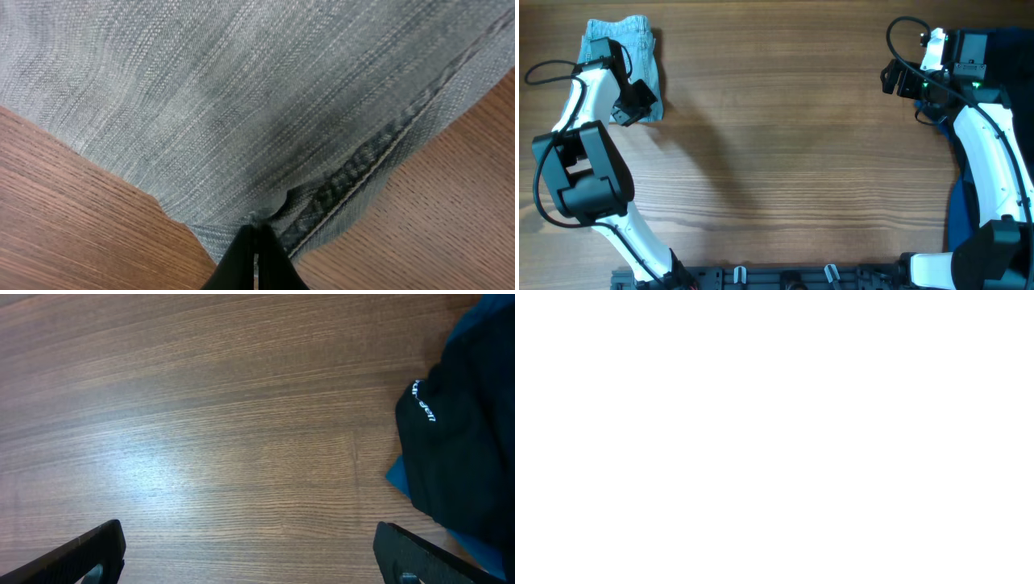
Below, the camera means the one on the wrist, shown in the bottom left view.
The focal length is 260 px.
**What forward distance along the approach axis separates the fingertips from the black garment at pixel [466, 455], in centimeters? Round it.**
I'd say 11 centimeters.

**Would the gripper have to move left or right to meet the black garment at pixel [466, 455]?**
Right, no doubt.

